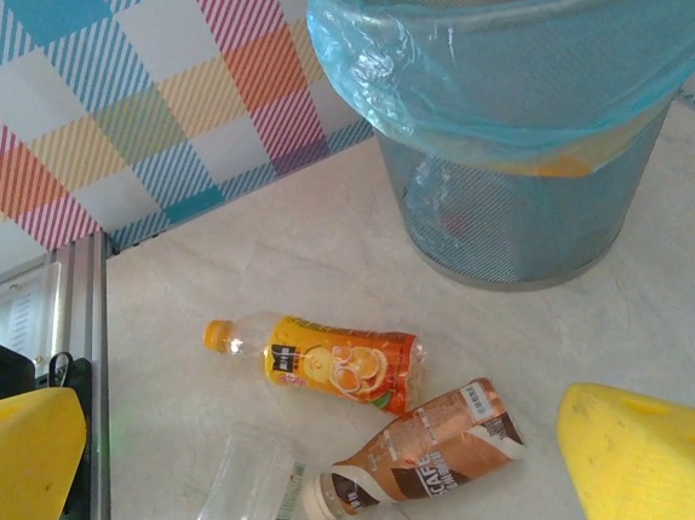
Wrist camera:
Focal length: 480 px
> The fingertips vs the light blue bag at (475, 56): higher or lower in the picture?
lower
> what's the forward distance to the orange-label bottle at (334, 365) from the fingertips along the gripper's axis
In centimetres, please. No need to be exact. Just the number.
23
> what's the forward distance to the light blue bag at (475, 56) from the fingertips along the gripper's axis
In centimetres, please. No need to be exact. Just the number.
19
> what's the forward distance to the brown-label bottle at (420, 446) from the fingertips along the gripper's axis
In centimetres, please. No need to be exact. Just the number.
16
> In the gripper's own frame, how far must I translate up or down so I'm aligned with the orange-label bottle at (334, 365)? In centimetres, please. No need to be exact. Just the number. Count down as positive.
19
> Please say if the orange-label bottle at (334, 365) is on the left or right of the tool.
right
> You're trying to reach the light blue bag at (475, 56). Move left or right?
right
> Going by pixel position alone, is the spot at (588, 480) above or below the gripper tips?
below
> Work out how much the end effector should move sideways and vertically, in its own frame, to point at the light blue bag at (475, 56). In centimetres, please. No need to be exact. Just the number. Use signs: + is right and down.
8, -5
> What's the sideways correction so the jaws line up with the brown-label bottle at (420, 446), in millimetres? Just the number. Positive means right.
73
